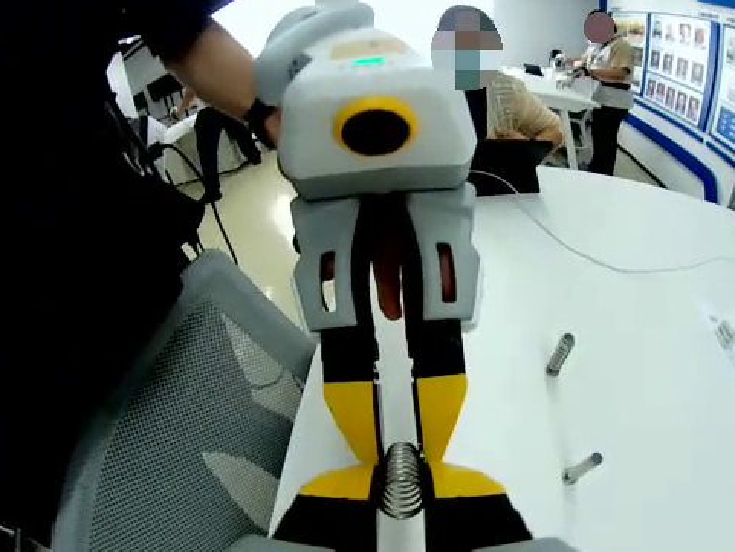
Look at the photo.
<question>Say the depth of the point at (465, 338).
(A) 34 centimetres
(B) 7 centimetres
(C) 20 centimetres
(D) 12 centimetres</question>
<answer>A</answer>
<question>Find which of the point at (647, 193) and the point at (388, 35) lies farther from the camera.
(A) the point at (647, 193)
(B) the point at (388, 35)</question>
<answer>A</answer>
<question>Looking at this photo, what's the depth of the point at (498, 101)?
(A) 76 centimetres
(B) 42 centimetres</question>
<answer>A</answer>
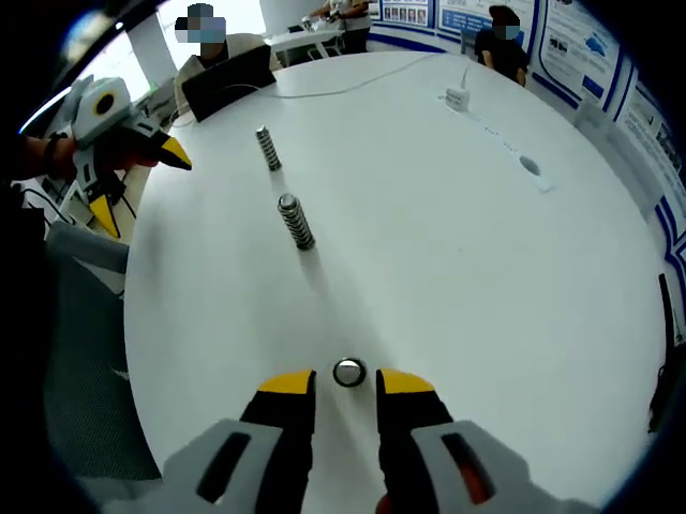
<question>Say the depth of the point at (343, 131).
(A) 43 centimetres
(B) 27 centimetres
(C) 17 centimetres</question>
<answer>B</answer>
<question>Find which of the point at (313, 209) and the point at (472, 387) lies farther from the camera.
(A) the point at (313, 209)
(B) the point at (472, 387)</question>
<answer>A</answer>
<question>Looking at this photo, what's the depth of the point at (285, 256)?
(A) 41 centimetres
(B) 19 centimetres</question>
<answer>B</answer>
